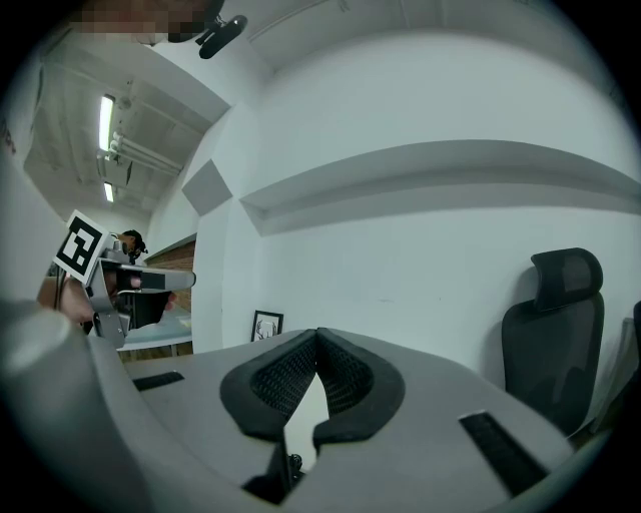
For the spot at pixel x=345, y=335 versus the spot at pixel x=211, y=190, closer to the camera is the spot at pixel x=345, y=335.
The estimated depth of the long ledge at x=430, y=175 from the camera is 44.2 cm.
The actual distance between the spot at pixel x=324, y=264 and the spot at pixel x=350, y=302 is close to 17.1 cm.
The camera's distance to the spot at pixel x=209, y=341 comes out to 55.6 cm.
